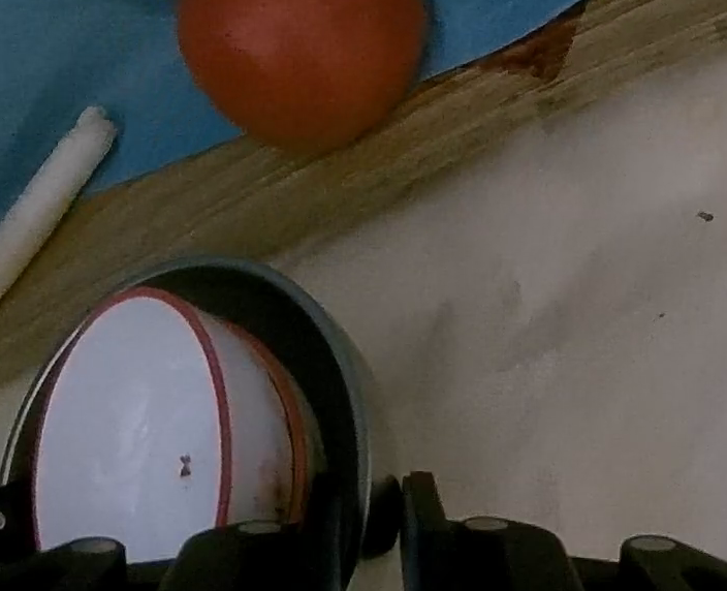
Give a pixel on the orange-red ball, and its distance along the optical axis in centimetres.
(302, 21), 17.9 cm
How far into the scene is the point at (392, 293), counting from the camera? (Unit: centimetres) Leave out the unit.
26.8
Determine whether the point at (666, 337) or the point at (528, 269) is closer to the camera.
point at (666, 337)
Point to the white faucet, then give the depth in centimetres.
not in view
